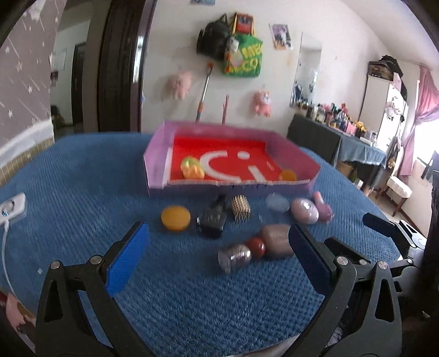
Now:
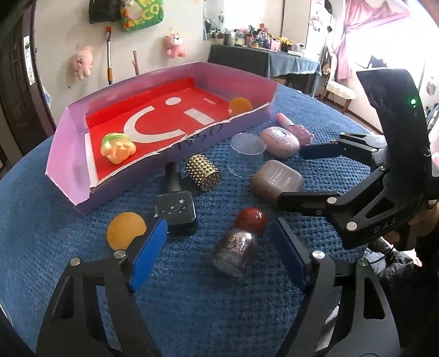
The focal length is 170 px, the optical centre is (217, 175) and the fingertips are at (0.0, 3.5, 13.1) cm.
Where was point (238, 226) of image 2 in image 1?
[245, 244]
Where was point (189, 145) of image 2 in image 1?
[239, 189]
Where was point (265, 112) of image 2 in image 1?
[305, 187]
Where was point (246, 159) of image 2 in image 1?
[273, 214]
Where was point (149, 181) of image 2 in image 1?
[204, 198]
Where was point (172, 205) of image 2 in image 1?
[212, 216]
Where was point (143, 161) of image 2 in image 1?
[205, 185]
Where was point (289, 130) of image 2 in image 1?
[316, 205]
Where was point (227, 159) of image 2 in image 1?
[261, 209]
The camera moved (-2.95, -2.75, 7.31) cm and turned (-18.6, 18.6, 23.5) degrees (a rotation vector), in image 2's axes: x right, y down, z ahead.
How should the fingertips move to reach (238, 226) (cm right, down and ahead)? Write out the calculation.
Match in image 1: (245, 244)
Lens distortion: too large to triangulate
Depth ≈ 12.5 cm
Right of the camera ≈ 1.6 cm
Down from the camera ≈ 3.9 cm
From the fingertips = (right, down, depth) - fingertips = (1.6, 3.9, 12.5) - (0.0, 3.5, 13.1) = (1.6, 0.4, -0.6) cm
Is that point where the fingertips would close? yes
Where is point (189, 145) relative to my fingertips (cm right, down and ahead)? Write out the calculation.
Match in image 1: (239, 189)
Lens distortion: too large to triangulate
Depth ≈ 17.8 cm
Right of the camera ≈ -3.1 cm
Down from the camera ≈ -3.1 cm
From the fingertips = (right, down, depth) - fingertips = (-3.1, -3.1, 17.8) - (0.0, 3.5, 13.1) = (-3.1, -6.6, 4.7) cm
Is that point where the fingertips would close? no
